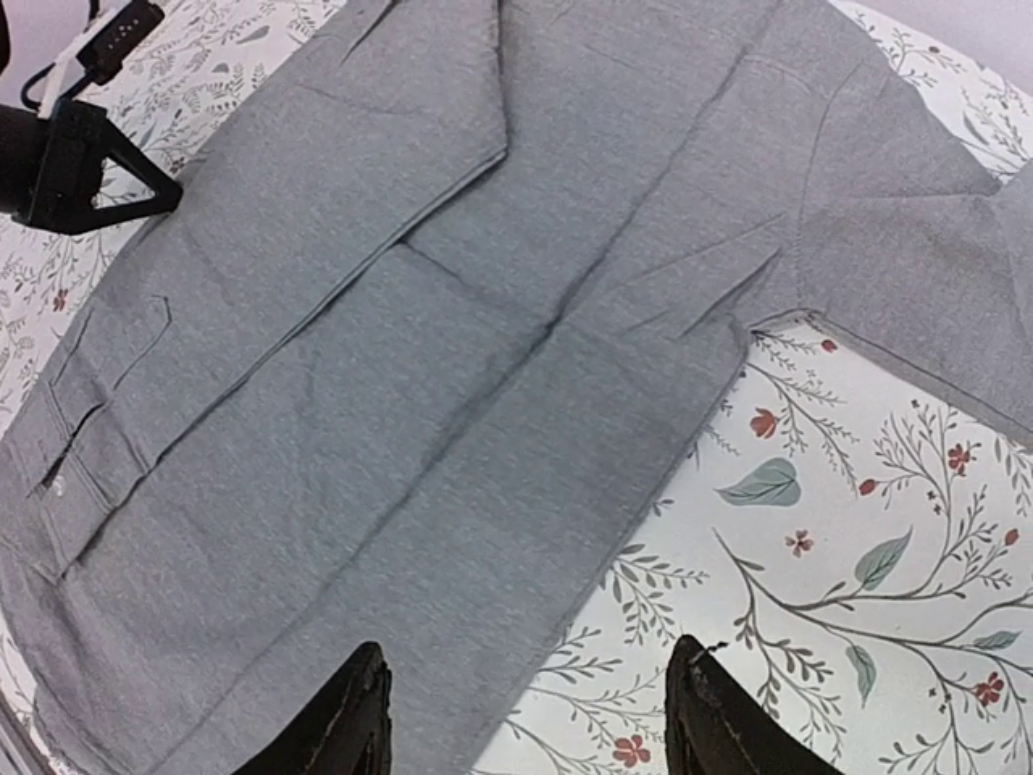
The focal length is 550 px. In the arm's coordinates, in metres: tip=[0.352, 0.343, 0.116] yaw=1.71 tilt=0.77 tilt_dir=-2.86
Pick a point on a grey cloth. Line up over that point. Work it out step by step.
Grey cloth: pixel (378, 394)
Where the gripper would land: (565, 613)
Offset right in the picture ≈ -0.074 m
Offset up in the picture ≈ 0.089 m
Picture right, in the arm's axes = (cos(yaw), sin(yaw)) = (cos(1.71), sin(1.71)) = (-0.139, 0.990)
Picture up, in the arm's axes = (-sin(yaw), cos(yaw)) = (-0.990, -0.139)
Move = offset right · picture right + offset up · picture up = -0.074 · (-0.139, 0.990) + 0.089 · (-0.990, -0.139) = (-0.078, -0.086) m
Goal = tip + move = (0.352, 0.343) + (-0.078, -0.086) = (0.274, 0.257) m
Distance to move = √((-0.078)² + (-0.086)²) = 0.116 m
Already lined up (within 0.02 m)? 0.116 ≥ 0.02, so no
